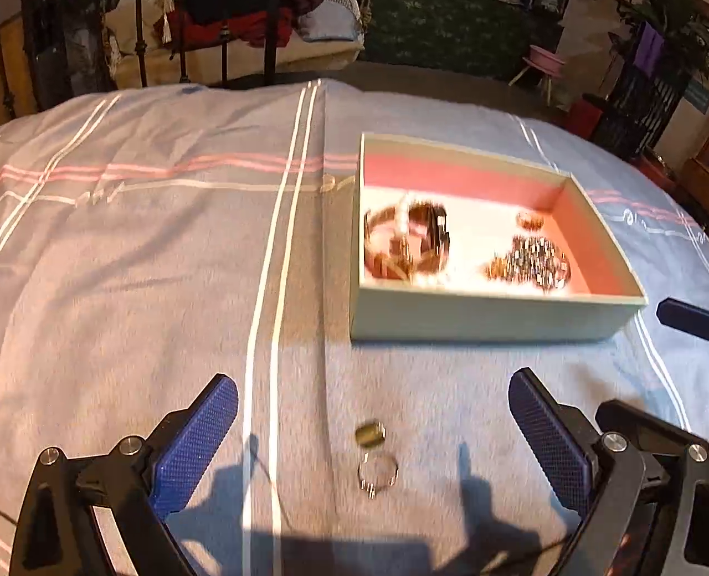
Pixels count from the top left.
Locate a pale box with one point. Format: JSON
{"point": [484, 317]}
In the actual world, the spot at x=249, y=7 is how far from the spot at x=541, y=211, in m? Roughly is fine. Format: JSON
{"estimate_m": 1.46}
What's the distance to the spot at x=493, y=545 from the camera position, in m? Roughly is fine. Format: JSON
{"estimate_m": 0.12}
